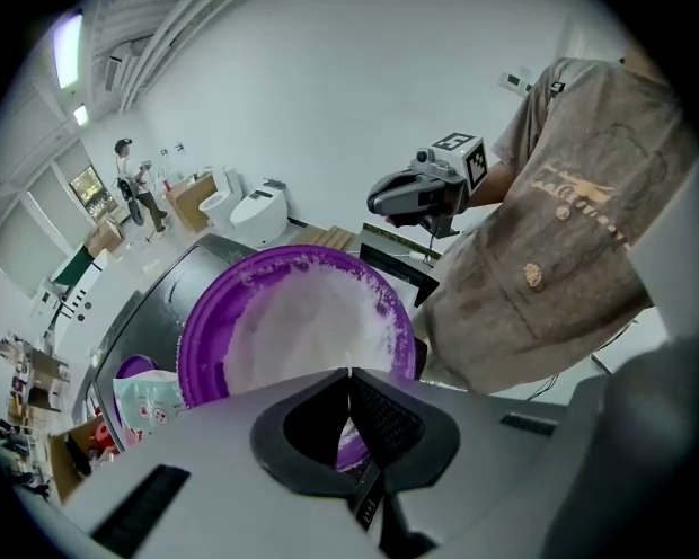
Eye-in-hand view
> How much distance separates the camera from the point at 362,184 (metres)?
1.40 m
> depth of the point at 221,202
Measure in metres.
1.75 m
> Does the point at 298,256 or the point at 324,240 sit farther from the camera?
the point at 324,240
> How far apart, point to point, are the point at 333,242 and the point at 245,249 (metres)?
1.41 m
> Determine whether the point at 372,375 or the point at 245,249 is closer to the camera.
the point at 372,375
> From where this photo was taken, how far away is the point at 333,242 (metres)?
1.72 m
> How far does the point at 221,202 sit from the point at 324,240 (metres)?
1.47 m
